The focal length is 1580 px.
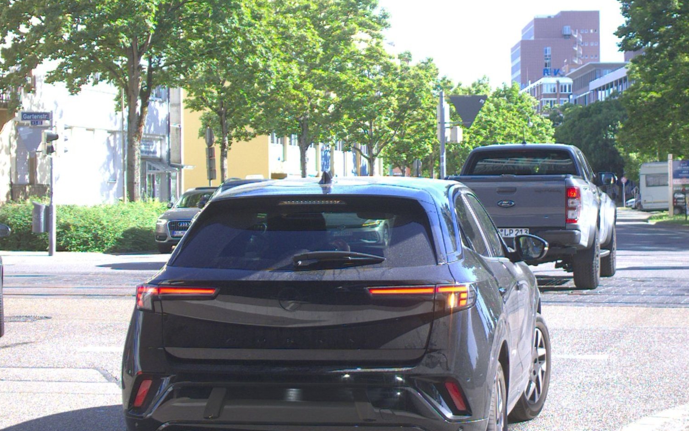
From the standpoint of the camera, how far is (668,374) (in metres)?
12.0

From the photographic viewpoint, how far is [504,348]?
685 centimetres

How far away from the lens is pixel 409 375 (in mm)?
6669

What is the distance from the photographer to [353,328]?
679 centimetres

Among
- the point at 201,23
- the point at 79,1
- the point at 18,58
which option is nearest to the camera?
the point at 79,1

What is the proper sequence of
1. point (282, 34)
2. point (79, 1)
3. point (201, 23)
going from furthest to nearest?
point (282, 34)
point (201, 23)
point (79, 1)

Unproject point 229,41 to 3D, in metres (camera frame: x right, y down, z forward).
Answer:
(-3.56, -5.34, 48.84)

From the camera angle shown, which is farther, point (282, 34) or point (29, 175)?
point (29, 175)

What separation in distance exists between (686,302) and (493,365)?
11.2m

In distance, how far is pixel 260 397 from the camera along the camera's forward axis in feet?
22.3

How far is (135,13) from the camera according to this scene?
43.1 metres

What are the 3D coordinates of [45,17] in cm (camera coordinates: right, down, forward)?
(-870, -573, 4603)

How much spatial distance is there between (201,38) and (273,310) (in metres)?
42.3

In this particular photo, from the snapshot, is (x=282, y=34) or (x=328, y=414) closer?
(x=328, y=414)

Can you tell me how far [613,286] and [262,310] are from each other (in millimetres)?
14182

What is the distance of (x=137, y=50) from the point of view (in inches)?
1906

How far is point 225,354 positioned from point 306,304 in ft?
1.41

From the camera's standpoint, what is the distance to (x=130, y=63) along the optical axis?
47.8m

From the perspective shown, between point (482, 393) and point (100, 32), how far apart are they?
36553 millimetres

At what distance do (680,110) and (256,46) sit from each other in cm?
2644

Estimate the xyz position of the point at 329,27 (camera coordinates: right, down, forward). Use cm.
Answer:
(-63, -786, 6644)

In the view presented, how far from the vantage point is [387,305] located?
22.1ft

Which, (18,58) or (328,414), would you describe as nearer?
(328,414)
